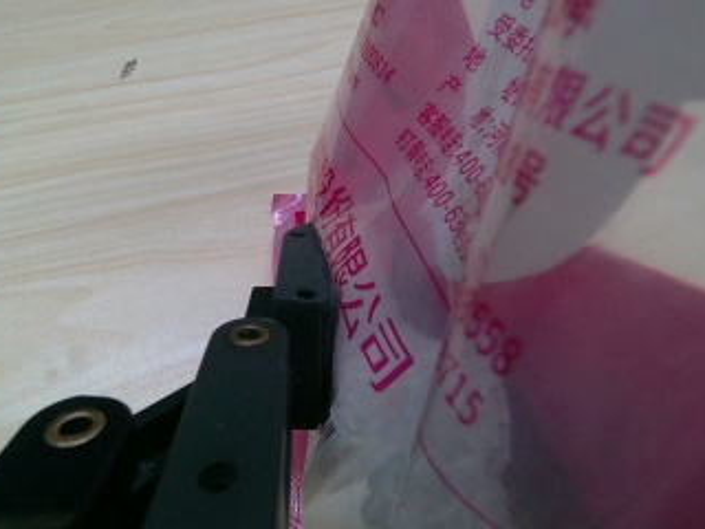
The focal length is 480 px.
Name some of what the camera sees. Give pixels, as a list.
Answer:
- pouch [479,274]

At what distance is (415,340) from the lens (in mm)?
80

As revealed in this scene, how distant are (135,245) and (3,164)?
2.96 inches

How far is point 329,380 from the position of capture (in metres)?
0.088

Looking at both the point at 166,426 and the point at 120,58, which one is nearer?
the point at 166,426

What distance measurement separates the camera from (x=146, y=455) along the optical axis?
0.065 meters

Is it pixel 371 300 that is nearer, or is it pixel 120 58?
pixel 371 300

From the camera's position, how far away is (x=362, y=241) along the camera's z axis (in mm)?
97

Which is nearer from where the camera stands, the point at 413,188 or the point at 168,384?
the point at 413,188

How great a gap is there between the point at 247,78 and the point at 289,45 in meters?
0.033

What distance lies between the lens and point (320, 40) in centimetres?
24.6

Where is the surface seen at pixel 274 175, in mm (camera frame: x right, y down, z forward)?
(-32, -36, 194)

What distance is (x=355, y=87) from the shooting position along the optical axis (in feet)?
0.379

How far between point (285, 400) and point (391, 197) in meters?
0.048

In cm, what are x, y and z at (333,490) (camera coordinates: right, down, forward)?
(-0.3, 3.8, 8.0)

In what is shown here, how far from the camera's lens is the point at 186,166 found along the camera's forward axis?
0.194 m

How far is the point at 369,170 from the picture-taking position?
0.103 meters

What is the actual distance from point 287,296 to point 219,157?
12.8cm
